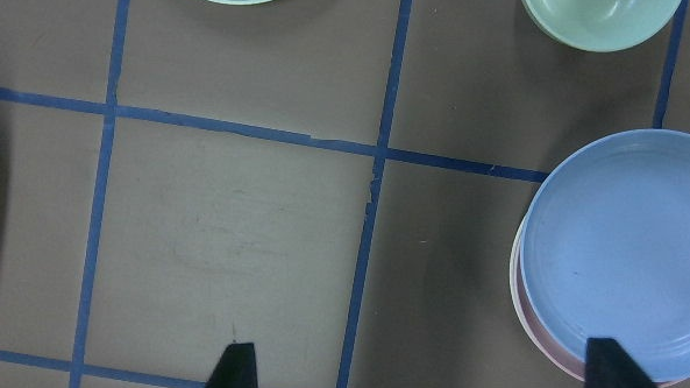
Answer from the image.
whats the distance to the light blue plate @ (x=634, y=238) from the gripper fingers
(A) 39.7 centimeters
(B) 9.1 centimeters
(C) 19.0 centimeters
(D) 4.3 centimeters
A
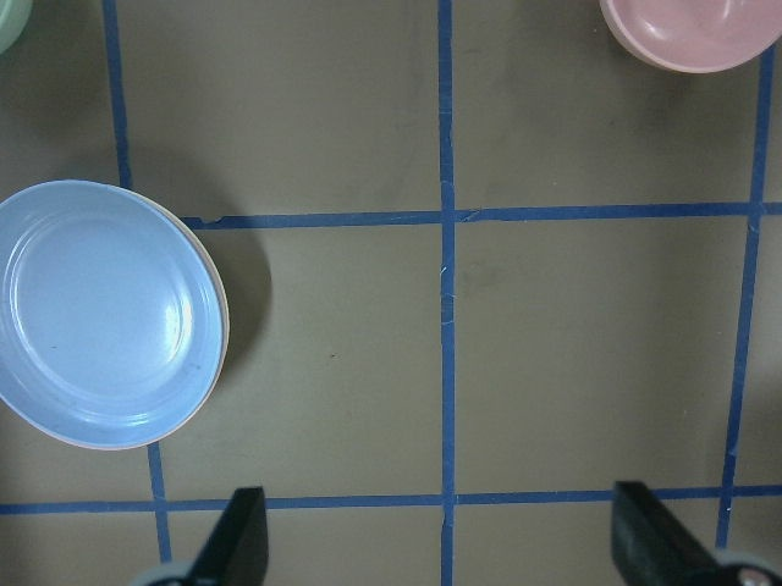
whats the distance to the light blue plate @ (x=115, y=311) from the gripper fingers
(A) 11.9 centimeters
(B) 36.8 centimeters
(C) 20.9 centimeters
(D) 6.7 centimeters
B
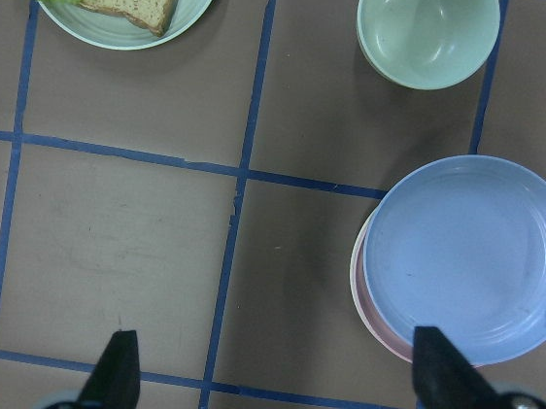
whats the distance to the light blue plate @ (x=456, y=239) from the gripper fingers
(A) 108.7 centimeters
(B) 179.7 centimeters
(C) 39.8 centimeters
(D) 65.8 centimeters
C
